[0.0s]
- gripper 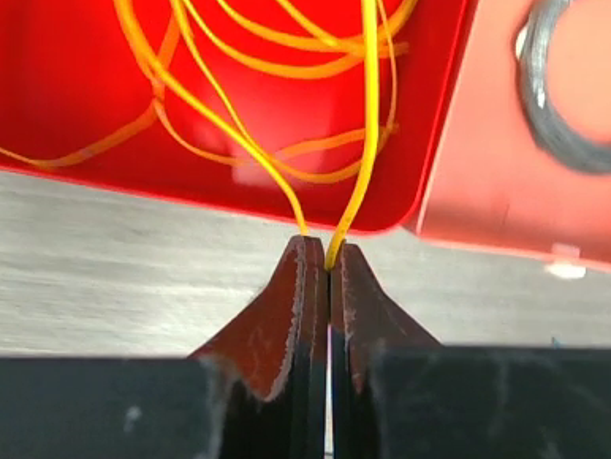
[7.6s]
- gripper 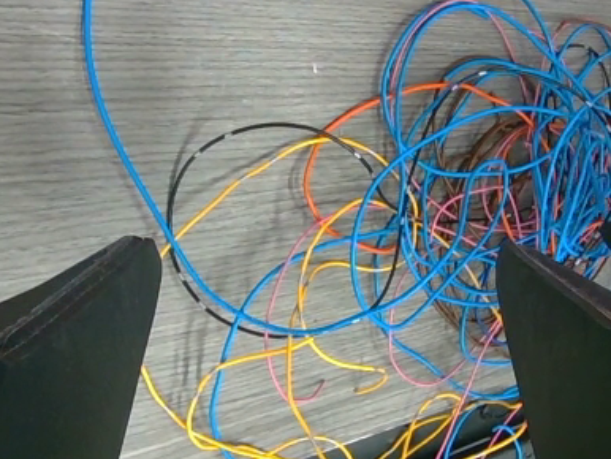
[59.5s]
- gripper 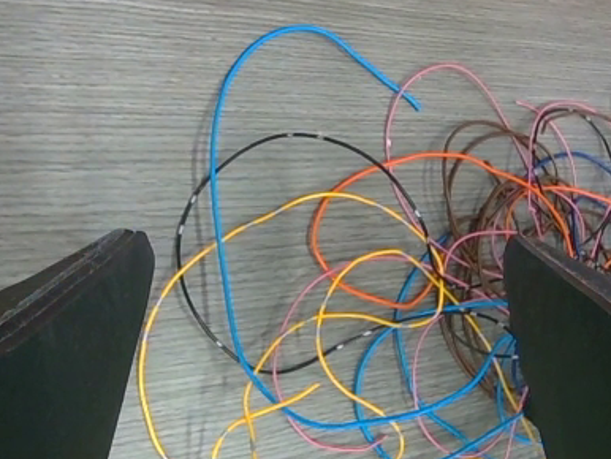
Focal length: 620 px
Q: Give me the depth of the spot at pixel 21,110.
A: 221 millimeters.
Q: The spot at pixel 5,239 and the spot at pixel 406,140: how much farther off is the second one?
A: 65 millimeters.
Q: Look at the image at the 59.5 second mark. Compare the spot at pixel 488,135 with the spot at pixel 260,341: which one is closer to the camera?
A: The spot at pixel 260,341.
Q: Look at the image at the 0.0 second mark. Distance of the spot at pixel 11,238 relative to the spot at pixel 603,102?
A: 298 millimeters.
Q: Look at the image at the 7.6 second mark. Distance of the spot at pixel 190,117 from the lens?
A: 216 millimeters.
